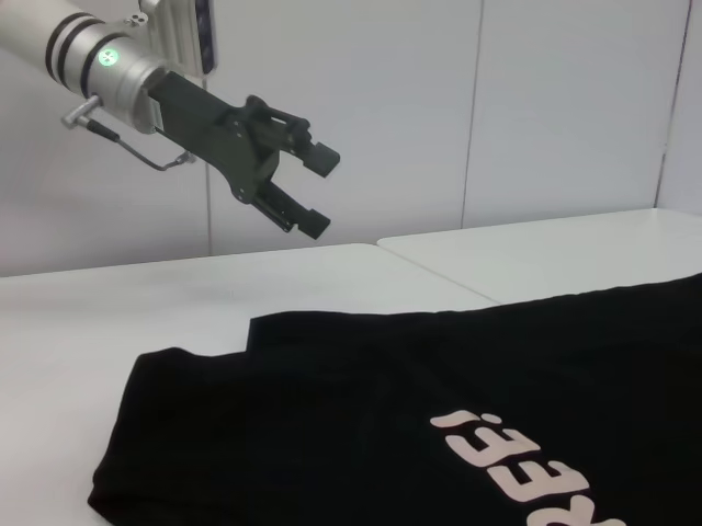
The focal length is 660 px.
> how much further is the surface at [562, 167] than the green light near [106, 58] from the cam
About 23 inches.
> Please tell me whether the surface at [40, 493] or the surface at [486, 203] is farther from the camera.
The surface at [486, 203].
> what is the distance from camera to the surface at [681, 322] minus the distance to the surface at [485, 437]
About 9 inches.
> How far are the surface at [539, 201] and the green light near [106, 58] from each other?
About 30 inches.
> Along the viewing direction, how far away is the surface at [539, 201]?
About 43 inches.
> From the camera, how far is the surface at [595, 185]?
About 45 inches.
